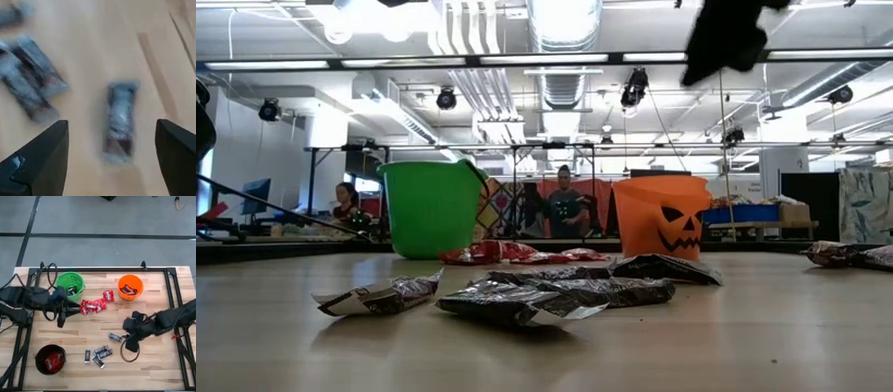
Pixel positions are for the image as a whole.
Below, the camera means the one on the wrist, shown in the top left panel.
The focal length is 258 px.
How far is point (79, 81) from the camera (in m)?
0.285
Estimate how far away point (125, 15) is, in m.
0.298
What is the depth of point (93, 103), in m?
0.277
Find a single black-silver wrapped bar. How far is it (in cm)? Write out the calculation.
Position in the image: (119, 118)
Edges: (117, 162), (122, 81)
Apparent span = √((122 - 117)² + (162 - 81)²) = 81 px
Actual span ≈ 8.2 cm
Depth = focal length · actual span / apparent span = 258 · 8.2 / 81 = 26.1 cm
